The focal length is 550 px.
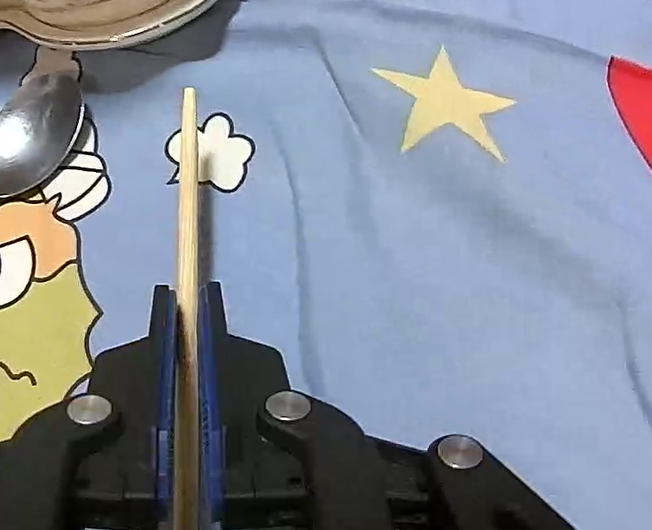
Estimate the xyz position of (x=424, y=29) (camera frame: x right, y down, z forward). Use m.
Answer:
(0.042, -0.087, 0.194)

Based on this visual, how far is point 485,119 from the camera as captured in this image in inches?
6.89

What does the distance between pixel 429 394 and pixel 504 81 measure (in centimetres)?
11.4

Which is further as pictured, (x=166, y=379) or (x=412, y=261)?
(x=412, y=261)

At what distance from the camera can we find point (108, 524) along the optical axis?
0.220ft

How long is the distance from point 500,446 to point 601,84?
0.138 meters

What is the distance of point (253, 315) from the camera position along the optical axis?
0.479 ft

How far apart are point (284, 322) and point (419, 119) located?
0.080m

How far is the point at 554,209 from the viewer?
0.524 feet

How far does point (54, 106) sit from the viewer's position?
0.534 feet

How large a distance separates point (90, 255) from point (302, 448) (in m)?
0.105

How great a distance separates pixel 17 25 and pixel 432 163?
0.533 feet

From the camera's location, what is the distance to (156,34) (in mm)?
170

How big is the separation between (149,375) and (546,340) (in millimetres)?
106

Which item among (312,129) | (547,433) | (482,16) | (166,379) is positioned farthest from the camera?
(482,16)

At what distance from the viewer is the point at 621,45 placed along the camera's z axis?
196 mm

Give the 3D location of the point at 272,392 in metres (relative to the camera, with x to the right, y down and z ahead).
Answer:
(-0.008, 0.021, 0.090)

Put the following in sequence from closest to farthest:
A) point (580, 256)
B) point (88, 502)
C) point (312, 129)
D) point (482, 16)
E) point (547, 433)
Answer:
point (88, 502) < point (547, 433) < point (580, 256) < point (312, 129) < point (482, 16)

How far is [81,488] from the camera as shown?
6.6 centimetres

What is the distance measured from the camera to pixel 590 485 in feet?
0.408

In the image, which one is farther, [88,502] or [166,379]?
[166,379]

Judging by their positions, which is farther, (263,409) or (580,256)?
(580,256)

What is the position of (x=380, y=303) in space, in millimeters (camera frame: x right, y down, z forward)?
(15, 11, 148)
